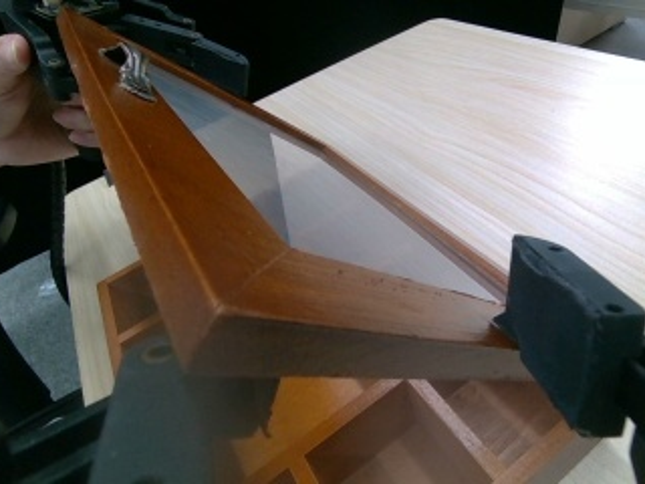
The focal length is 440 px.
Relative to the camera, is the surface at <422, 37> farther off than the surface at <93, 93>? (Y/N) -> Y
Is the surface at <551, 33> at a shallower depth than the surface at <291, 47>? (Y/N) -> N
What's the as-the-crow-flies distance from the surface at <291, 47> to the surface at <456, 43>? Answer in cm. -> 47.2 centimetres
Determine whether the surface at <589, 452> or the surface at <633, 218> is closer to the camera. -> the surface at <589, 452>
